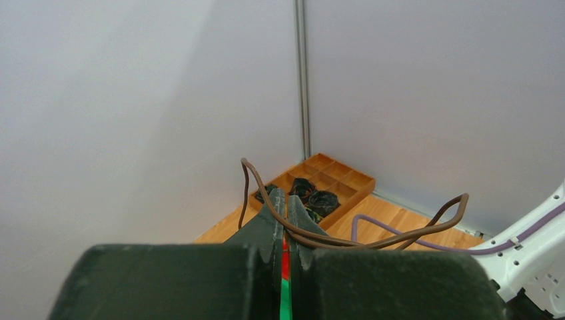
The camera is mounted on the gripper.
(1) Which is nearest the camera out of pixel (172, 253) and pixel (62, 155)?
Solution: pixel (172, 253)
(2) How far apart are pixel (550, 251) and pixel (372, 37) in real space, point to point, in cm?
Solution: 65.4 centimeters
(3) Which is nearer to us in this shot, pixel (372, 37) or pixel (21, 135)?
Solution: pixel (21, 135)
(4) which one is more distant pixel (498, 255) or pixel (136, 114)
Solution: pixel (136, 114)
